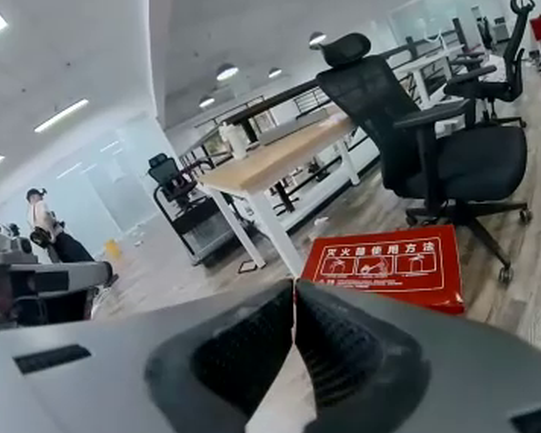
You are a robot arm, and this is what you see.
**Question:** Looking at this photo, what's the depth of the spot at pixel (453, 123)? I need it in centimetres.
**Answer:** 169.0

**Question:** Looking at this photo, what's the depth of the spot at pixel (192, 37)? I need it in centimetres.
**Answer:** 373.7

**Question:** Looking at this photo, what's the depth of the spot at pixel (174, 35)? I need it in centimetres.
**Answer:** 341.7

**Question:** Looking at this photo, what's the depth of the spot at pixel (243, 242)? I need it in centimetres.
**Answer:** 157.1

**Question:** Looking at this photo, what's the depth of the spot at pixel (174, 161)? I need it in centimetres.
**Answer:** 386.3

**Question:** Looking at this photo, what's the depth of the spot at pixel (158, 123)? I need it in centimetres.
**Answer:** 510.5

